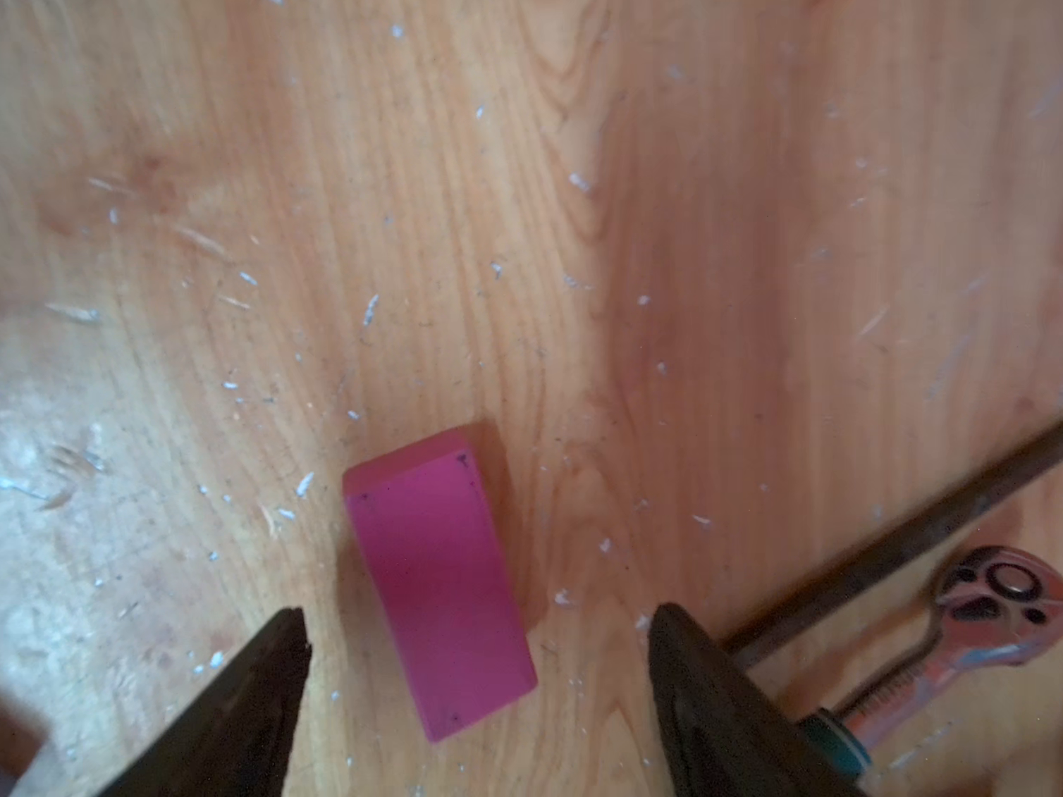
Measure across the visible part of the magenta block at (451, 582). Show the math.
Physical size ≈ 2.7 cm
Endpoints: (384, 607), (504, 564)
Size in the image = √((504 − 384)² + (607 − 564)²) = 127 px
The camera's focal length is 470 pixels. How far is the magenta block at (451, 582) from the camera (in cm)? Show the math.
Depth = focal length × physical size / size in the image = 470 × 2.7 / 127 = 10.0 cm
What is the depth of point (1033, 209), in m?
0.159
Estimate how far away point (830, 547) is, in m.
0.153
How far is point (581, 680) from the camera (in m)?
0.135
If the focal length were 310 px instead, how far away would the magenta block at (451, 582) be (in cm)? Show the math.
Depth = focal length × physical size / size in the image = 310 × 2.7 / 127 = 6.6 cm
